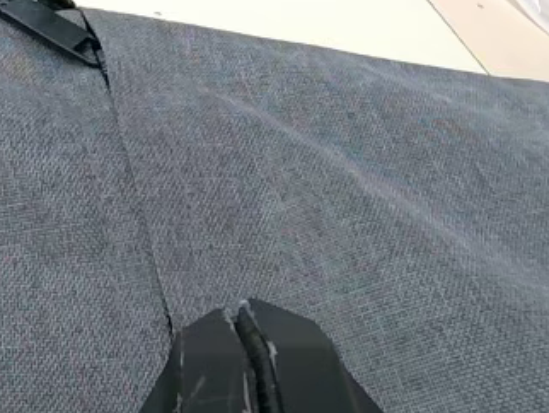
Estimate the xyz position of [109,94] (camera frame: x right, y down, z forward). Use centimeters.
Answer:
(-3.3, -2.2, 13.4)

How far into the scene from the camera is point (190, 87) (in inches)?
5.54

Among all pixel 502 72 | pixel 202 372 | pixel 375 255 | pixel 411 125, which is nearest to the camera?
pixel 202 372

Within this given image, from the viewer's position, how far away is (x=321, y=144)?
0.462 feet

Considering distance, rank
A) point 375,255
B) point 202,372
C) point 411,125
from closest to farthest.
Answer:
point 202,372 < point 375,255 < point 411,125

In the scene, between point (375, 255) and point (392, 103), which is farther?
point (392, 103)

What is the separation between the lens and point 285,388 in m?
0.07

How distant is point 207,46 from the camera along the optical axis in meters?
0.15

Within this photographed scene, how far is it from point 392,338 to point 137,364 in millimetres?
40

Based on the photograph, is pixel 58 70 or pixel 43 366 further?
pixel 58 70

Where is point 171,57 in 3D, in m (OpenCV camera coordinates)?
(-0.022, -0.032, 0.146)

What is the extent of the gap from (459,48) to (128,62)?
18.0 centimetres

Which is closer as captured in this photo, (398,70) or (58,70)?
(58,70)

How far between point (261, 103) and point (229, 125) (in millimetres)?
14

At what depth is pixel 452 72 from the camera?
0.629 feet

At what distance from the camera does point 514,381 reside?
103 mm

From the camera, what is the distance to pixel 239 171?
12.6 cm

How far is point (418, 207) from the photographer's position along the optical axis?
5.30 inches

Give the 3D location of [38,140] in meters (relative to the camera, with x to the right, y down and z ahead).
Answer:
(-0.042, -0.012, 0.118)

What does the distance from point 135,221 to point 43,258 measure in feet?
0.06

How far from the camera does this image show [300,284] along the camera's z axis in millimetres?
110

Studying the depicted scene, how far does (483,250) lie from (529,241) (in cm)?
1.4

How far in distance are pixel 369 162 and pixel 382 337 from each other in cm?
4.6
